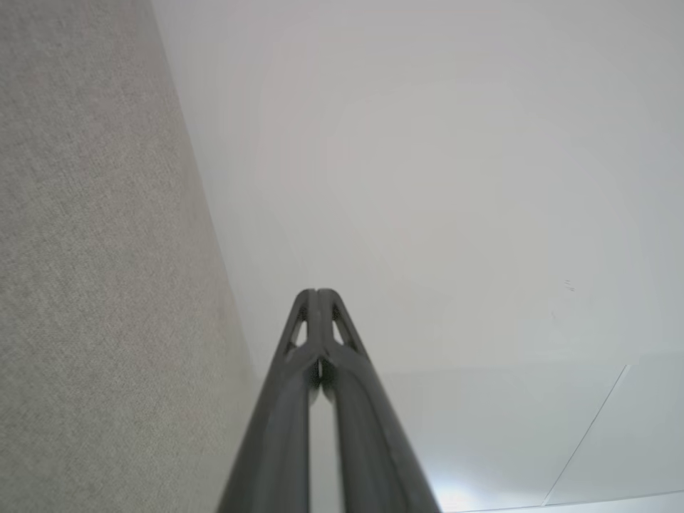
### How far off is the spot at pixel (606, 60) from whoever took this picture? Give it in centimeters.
42.5 cm

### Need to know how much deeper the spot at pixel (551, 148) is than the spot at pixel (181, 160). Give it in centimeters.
16.4 cm

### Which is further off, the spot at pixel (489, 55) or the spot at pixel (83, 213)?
the spot at pixel (489, 55)

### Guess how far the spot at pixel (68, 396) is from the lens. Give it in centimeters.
17.4 cm

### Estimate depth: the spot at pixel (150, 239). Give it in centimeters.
25.9 cm

